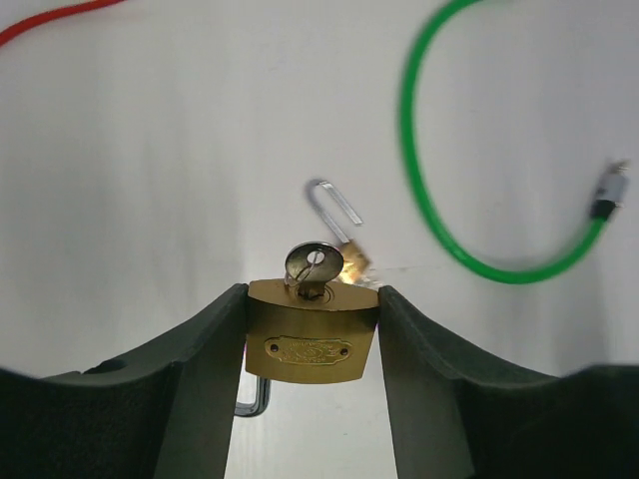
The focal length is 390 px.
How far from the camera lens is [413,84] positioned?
0.346 meters

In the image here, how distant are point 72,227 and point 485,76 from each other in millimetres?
387

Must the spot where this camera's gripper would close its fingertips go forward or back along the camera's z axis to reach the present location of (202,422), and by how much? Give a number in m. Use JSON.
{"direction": "back", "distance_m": 0.061}

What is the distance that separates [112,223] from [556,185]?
0.430m

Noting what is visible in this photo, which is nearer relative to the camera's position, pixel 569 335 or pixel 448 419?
pixel 448 419

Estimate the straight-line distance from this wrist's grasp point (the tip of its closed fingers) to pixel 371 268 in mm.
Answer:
182

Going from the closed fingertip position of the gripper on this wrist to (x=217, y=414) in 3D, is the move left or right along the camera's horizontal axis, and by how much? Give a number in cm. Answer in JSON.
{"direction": "left", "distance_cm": 2.4}

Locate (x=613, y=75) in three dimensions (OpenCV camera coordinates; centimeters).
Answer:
(35.7, -20.7, 46.9)

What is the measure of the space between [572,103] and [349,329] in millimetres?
445

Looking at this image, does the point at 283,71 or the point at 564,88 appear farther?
the point at 564,88

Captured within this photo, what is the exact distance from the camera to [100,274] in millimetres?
249

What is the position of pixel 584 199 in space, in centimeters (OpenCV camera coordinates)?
(29.9, -5.2, 43.6)

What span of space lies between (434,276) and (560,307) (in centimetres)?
17.1

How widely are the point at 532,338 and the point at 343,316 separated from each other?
334mm

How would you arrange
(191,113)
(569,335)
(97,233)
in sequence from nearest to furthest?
(97,233), (191,113), (569,335)

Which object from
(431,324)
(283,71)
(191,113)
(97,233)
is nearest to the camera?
(431,324)

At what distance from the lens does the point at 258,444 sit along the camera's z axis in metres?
0.283

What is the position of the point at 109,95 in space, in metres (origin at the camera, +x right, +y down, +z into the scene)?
(-0.141, -0.100, 0.256)

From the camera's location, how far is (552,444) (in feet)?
0.147

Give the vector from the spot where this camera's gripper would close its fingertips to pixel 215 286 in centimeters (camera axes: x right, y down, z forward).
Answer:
(-7.2, 1.1, 12.7)

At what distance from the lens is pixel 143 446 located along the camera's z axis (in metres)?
0.063

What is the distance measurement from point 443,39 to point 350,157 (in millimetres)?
161

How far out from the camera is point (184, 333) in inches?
3.76

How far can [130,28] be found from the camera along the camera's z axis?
26.3 centimetres

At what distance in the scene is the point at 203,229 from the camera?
275 millimetres

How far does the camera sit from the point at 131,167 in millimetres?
259

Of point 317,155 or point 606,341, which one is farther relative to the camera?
point 606,341
